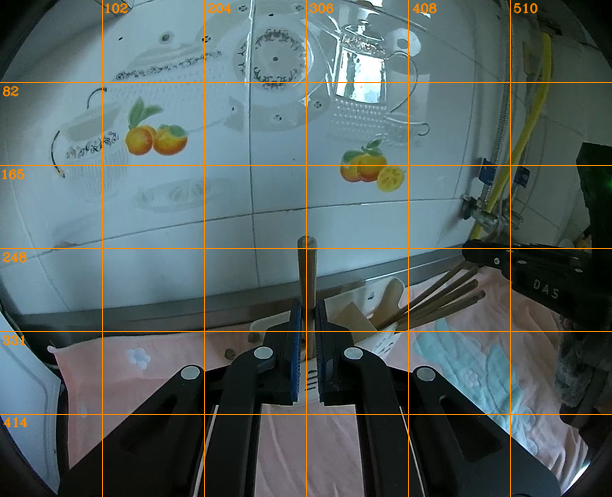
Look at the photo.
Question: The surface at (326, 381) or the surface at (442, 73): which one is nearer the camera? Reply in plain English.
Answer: Looks like the surface at (326, 381).

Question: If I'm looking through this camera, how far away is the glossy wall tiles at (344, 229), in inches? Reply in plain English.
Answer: About 12.2 in from the camera.

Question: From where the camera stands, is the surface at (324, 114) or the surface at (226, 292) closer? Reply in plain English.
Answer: The surface at (324, 114) is in front.

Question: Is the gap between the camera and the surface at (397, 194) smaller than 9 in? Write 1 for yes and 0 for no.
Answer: 0

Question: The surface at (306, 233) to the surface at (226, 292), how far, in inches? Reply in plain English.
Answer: About 5.2 in apart.

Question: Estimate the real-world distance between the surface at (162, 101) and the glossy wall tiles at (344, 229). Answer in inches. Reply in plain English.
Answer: Looks like 10.3 in.

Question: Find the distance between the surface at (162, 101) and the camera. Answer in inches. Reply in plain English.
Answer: Around 6.1 in.

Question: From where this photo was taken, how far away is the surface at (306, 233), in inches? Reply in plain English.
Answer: 11.5 in or so.

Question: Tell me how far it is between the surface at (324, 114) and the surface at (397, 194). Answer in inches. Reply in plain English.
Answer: About 6.1 in.

